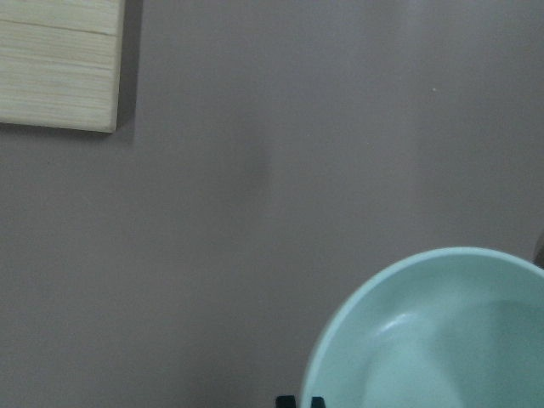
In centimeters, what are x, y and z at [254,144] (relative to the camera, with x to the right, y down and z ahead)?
(-1.4, -4.8, 31.0)

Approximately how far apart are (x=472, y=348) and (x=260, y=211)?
0.173 meters

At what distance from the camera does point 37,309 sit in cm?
28.5

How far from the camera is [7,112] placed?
25.8 centimetres

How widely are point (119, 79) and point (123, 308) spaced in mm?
169

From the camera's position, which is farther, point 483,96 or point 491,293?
point 483,96

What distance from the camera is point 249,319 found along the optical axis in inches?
12.54

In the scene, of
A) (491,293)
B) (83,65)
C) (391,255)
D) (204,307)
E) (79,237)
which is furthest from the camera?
(391,255)

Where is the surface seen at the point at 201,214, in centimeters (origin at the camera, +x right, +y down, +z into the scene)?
(-5.4, 0.6, 30.5)

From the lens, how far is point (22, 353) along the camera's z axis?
0.933ft

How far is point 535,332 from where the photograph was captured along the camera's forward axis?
19.3cm

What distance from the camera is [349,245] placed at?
0.333m

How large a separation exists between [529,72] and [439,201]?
0.487 ft

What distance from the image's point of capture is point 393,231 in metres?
0.341

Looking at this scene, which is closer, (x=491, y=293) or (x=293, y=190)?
(x=491, y=293)

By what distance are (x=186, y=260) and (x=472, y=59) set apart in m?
0.299

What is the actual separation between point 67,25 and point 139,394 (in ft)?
0.889

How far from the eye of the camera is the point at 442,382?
20.1 cm

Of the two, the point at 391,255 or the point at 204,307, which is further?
the point at 391,255

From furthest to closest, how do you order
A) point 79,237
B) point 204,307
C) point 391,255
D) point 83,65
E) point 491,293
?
1. point 391,255
2. point 204,307
3. point 79,237
4. point 83,65
5. point 491,293

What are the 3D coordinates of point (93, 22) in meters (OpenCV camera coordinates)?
(-0.120, -0.123, 0.264)

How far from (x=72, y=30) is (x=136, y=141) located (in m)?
0.082

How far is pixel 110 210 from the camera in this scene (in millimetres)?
291
